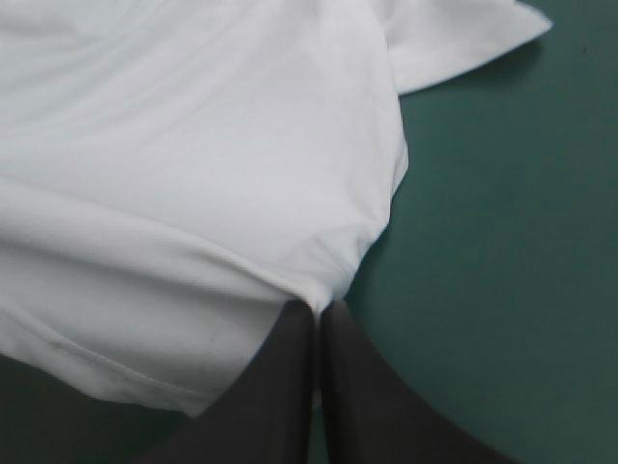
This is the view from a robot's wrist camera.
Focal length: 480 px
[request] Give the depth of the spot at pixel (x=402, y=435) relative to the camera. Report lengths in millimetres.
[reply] Around 65 mm.
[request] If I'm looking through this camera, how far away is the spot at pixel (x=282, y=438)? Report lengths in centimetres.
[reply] Around 6.5 cm.
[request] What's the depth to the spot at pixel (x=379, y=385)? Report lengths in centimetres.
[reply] Around 8.1 cm.
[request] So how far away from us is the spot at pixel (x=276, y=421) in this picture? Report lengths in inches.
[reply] Around 2.7 in.
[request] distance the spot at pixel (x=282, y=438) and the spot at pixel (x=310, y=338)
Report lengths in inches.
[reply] Around 1.5 in.
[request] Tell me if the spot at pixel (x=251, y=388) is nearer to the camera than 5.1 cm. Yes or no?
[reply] No.
